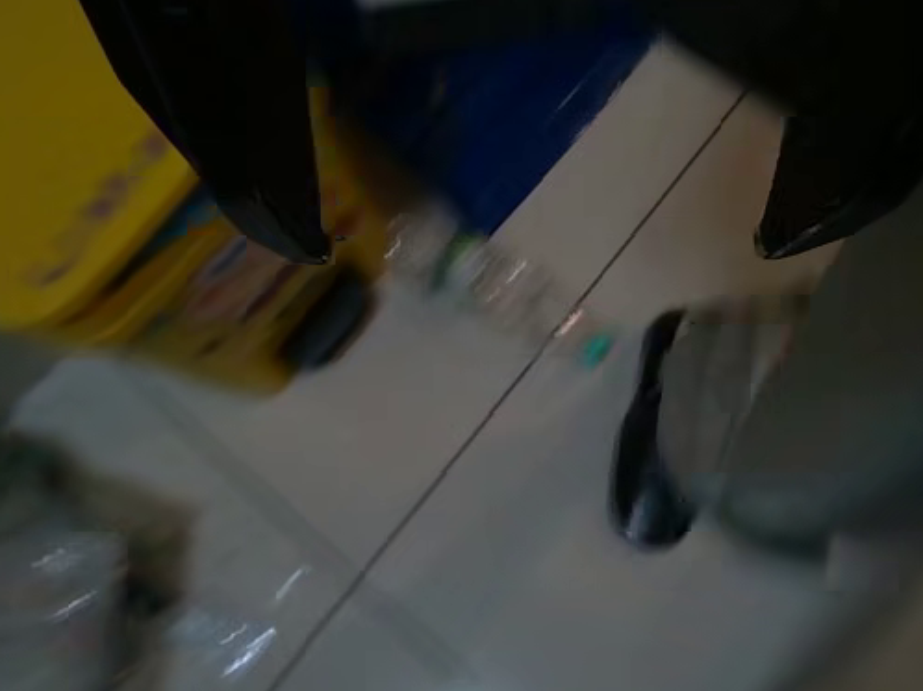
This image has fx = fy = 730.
(1) How long would the bottle be if I held it up to a ruler? Tell me briefly.
Solution: Along its longest axis, the bottle measures 8.5 inches.
